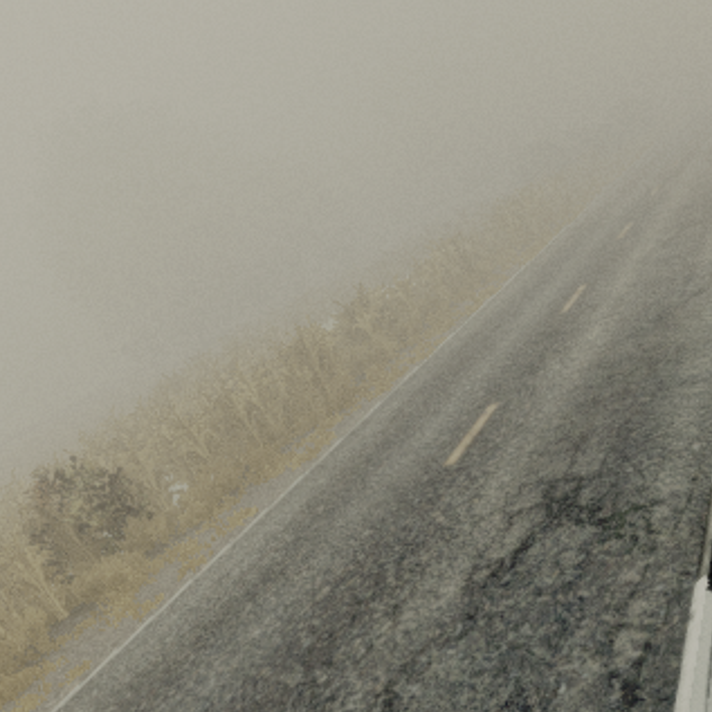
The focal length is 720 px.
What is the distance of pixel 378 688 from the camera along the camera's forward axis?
5196mm

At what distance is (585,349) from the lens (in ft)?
34.7

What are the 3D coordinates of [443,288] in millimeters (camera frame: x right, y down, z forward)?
(2972, -2129, 23272)

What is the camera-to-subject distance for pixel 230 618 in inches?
307

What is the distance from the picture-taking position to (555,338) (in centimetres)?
1194

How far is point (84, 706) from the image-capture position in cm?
770

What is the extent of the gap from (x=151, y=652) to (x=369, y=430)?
5.44 m

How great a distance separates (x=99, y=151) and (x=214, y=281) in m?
10.4

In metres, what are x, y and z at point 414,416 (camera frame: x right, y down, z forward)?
(1.03, 1.02, 11.75)

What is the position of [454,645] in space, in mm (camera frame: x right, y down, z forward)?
(763, 2191, 5219)

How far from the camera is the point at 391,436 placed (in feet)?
37.1

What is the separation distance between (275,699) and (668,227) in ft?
47.6

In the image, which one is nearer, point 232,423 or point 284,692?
point 284,692

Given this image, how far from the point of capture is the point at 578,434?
776 cm

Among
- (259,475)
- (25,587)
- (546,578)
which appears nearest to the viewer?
(546,578)

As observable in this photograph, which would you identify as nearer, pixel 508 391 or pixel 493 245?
pixel 508 391

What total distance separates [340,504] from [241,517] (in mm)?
2870

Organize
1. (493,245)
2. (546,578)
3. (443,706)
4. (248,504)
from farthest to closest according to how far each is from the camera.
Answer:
(493,245) → (248,504) → (546,578) → (443,706)

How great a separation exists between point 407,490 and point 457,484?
800 millimetres

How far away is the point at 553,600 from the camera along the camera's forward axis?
5155 millimetres

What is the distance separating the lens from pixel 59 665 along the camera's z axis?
977cm

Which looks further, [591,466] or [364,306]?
[364,306]
